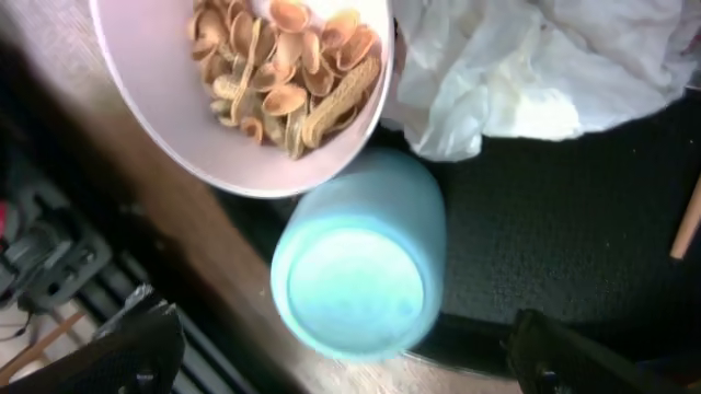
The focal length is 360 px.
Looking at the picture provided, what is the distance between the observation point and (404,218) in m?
0.115

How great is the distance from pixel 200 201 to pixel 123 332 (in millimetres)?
147

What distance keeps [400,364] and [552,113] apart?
16.5 cm

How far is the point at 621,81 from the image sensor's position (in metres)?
0.123

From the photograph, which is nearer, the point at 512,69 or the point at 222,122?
the point at 512,69

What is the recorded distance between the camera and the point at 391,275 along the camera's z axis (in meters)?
0.111

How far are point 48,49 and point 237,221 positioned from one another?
0.500 feet

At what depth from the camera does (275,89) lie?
15.8 cm

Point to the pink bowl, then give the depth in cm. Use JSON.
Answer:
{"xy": [175, 142], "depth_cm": 15.6}

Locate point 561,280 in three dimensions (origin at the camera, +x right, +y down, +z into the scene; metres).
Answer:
(0.113, 0.045, 0.187)

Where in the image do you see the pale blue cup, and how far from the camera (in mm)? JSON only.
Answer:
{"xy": [356, 278], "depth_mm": 113}

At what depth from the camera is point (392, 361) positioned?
0.219 metres

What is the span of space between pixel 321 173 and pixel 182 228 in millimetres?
123

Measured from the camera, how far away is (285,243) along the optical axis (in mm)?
116

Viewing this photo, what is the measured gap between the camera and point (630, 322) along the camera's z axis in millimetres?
185

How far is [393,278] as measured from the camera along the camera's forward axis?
11.1 cm

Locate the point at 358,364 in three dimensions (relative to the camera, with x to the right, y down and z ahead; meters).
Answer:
(0.007, 0.106, 0.223)

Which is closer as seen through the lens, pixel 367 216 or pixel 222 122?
pixel 367 216

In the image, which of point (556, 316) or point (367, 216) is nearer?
point (367, 216)
